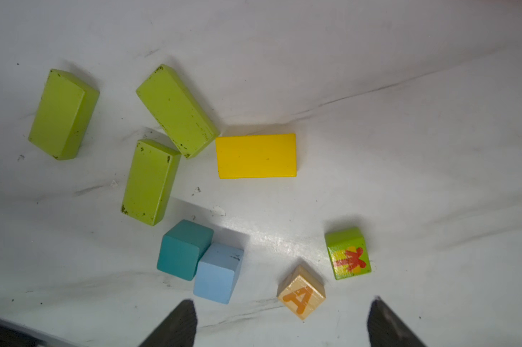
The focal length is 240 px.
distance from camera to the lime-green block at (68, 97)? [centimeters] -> That's 18.3 centimeters.
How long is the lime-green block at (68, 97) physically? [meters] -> I make the lime-green block at (68, 97) about 0.063 meters.
